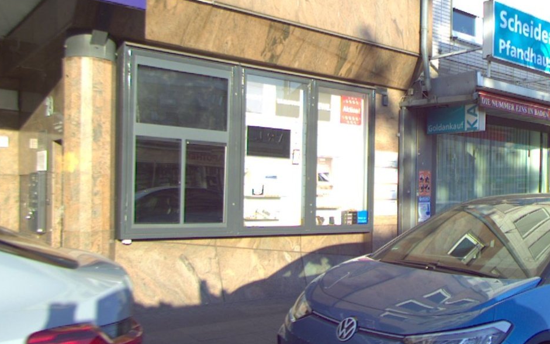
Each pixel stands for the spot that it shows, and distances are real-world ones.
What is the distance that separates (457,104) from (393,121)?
1.07m

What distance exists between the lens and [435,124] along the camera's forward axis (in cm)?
952

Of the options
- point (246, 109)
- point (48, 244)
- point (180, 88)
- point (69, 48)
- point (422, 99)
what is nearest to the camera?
point (48, 244)

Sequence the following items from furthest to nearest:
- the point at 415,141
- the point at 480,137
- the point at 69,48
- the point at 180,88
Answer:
the point at 480,137 → the point at 415,141 → the point at 180,88 → the point at 69,48

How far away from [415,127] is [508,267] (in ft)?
16.1

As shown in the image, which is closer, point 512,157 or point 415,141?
point 415,141

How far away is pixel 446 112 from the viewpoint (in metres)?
9.32

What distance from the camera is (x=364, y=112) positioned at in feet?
30.4

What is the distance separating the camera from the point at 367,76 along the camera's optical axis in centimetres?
888

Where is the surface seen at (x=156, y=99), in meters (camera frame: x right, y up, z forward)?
(-1.39, 0.82, 7.23)

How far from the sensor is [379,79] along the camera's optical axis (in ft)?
29.6

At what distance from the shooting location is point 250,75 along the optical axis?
8.22 meters

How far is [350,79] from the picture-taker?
8.74 m

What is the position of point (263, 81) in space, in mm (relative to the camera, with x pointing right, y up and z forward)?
(-137, 1205, 8252)

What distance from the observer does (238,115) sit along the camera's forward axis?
781 centimetres

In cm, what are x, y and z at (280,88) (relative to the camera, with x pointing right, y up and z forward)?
(10, 114, 838)

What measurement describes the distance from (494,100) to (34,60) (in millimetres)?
6781

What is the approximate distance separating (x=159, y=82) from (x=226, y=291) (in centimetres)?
267

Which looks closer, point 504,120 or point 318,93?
point 318,93

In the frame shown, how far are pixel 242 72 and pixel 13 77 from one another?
4374 millimetres

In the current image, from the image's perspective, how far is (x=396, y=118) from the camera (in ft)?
30.8

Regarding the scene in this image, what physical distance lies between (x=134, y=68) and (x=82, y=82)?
59 centimetres

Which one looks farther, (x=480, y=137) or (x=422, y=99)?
(x=480, y=137)
